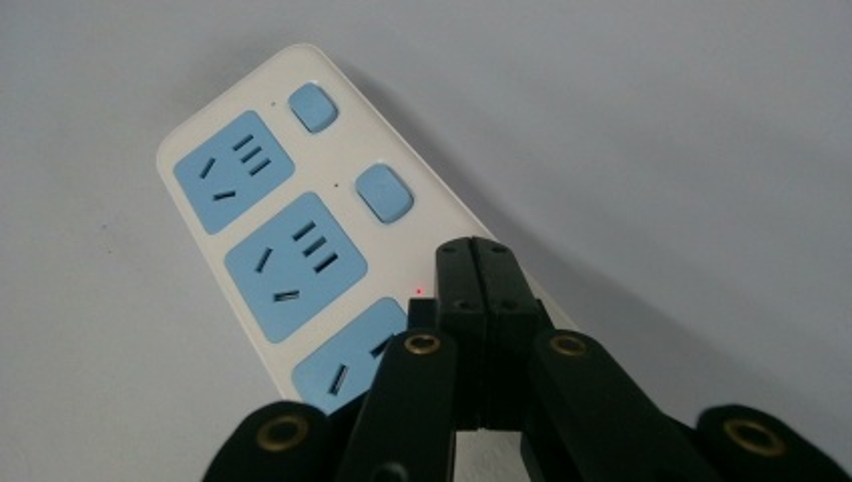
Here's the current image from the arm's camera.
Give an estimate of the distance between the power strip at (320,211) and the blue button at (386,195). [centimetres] About 2.0 cm, straight-line.
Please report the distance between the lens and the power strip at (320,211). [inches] I'd estimate 5.0 in.
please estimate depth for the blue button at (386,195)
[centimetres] 12.5 cm.
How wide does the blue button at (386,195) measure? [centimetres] Around 1.1 cm, I'd say.
